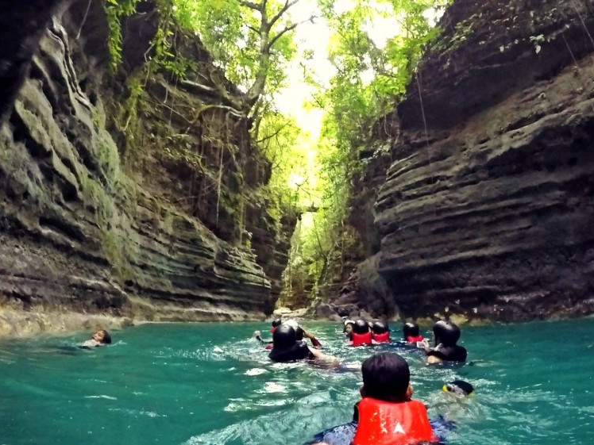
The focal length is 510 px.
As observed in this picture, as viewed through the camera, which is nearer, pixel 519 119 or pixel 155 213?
pixel 519 119

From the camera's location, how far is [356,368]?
6.91m

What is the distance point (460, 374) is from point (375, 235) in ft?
42.1

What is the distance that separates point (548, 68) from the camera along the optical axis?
1235 cm

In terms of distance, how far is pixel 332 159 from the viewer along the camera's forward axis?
2304 centimetres

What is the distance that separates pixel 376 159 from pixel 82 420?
16.2 meters

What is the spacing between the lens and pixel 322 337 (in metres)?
12.9

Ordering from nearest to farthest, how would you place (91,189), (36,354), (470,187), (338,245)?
(36,354) < (91,189) < (470,187) < (338,245)

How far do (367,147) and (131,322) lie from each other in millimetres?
12069

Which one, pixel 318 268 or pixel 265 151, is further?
pixel 318 268

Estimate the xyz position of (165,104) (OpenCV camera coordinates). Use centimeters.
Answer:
(-438, -394, 1713)

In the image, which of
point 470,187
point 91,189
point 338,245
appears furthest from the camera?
point 338,245

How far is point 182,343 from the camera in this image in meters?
9.35

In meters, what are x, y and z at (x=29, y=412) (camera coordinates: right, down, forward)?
(-2.04, 1.46, 3.94)

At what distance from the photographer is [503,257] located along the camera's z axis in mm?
12027

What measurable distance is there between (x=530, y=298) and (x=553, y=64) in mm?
5675

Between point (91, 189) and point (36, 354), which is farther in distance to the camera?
point (91, 189)

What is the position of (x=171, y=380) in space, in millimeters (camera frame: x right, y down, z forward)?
(-1421, 1787, 5809)

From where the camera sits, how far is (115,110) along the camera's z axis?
1341 cm

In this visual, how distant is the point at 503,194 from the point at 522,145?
1206 millimetres

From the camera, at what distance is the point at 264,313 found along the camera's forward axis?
2068cm

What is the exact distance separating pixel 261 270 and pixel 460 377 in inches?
577

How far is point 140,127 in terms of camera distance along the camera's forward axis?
15.5 metres
